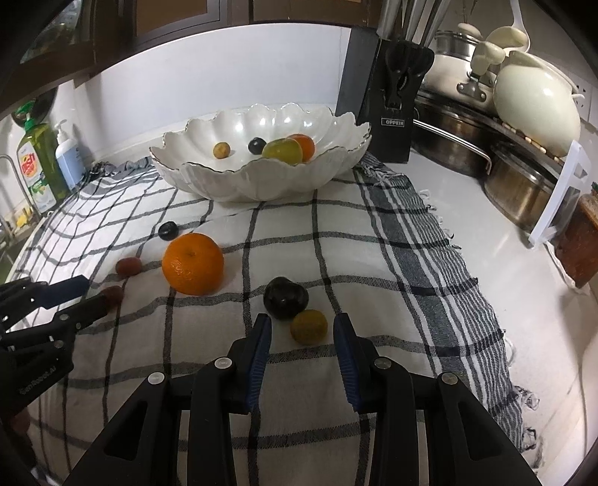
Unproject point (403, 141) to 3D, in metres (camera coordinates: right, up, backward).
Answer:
(0.160, 0.183, -0.307)

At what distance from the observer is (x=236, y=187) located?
18.7cm

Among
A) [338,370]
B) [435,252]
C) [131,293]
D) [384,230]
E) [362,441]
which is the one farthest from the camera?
[384,230]

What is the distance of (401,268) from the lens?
0.180 metres

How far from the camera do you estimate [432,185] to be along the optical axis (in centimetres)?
29.1

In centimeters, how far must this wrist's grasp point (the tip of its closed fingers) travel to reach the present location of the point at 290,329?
1.4

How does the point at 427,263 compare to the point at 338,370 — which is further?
the point at 427,263

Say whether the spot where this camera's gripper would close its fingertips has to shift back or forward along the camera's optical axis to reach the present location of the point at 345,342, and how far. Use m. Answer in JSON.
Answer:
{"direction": "back", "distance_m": 0.033}

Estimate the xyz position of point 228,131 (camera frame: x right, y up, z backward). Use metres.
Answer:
(-0.127, 0.217, -0.342)

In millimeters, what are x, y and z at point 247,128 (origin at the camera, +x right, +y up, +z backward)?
(-96, 225, -352)

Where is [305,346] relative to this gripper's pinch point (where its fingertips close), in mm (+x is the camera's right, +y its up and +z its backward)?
(1, -19, -7)

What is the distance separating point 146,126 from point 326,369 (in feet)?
1.760

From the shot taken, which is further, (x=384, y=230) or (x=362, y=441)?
(x=384, y=230)

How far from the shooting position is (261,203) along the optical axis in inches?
9.54

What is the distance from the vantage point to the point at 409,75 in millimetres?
213

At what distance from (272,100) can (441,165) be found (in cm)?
35.5

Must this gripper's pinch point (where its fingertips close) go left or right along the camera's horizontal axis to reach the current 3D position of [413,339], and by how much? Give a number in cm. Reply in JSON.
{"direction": "right", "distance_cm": 7.4}

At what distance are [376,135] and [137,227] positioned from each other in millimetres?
347

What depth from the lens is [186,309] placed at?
152 mm

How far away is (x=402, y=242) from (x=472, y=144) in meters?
0.281

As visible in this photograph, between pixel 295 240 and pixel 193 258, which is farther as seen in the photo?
pixel 295 240

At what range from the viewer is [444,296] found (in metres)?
0.160

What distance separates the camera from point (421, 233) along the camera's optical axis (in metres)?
0.210

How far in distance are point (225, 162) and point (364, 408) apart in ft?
1.122

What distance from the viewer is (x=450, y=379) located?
6.5 centimetres

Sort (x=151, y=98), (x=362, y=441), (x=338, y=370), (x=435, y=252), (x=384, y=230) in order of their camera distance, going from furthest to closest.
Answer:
(x=151, y=98) → (x=384, y=230) → (x=435, y=252) → (x=338, y=370) → (x=362, y=441)

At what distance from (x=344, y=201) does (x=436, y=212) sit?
11.6 cm
